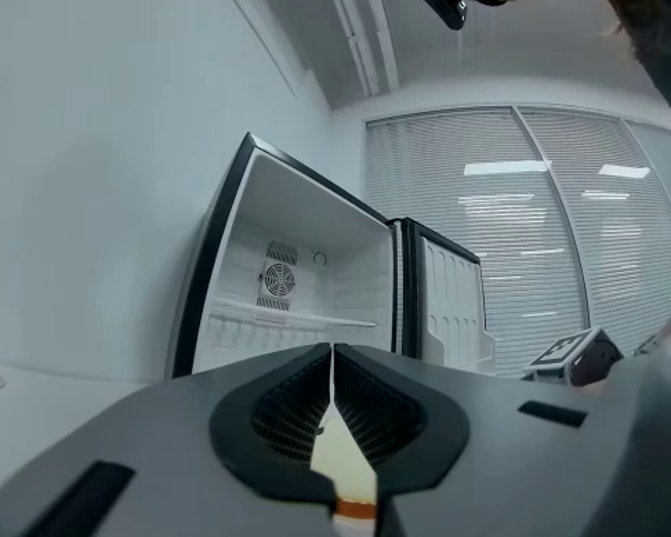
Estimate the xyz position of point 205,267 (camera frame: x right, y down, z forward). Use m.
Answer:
(-0.158, 0.001, 0.230)

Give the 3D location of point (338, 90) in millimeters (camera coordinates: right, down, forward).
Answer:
(42, -1631, 1515)

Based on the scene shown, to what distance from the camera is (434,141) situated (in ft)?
3.723

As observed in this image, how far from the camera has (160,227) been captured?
1.363 feet

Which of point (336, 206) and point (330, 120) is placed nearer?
point (336, 206)

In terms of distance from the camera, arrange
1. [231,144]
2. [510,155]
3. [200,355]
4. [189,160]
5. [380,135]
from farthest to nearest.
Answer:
1. [380,135]
2. [510,155]
3. [231,144]
4. [189,160]
5. [200,355]

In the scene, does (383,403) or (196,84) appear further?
(196,84)

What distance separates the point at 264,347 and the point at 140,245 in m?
0.379

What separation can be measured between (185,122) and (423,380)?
0.753 m

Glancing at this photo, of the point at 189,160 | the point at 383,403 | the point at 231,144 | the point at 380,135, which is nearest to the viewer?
the point at 383,403

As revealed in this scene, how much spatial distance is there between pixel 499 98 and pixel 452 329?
5.482ft

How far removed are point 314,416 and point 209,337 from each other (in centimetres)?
39.5

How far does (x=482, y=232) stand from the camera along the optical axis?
944mm

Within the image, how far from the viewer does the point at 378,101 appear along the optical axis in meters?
1.331

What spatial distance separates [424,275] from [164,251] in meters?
0.631

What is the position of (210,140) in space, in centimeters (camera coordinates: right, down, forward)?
(-39.8, -39.9, 52.3)

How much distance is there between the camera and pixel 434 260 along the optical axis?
0.534m

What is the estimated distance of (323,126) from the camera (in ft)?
4.278

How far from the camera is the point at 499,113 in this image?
1.005 meters

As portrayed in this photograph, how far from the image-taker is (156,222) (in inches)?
15.96

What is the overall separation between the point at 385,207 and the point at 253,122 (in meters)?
0.811

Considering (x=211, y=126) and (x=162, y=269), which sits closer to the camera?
(x=162, y=269)

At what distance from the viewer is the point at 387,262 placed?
1.660 feet
